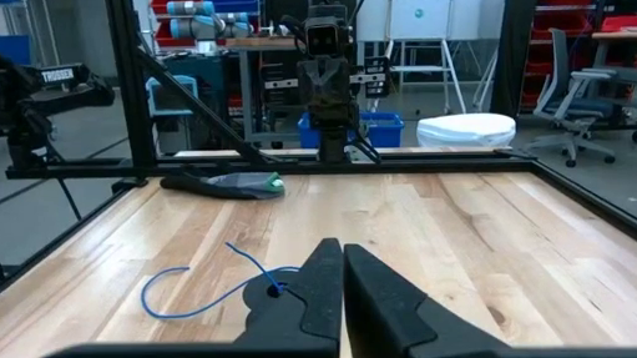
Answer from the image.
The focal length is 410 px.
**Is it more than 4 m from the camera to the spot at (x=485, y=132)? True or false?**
False.

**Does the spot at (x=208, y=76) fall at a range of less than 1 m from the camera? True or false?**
False.

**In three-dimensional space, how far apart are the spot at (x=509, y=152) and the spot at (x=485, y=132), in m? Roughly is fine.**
1.0 m.

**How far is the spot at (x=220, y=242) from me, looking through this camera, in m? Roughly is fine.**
0.5 m.

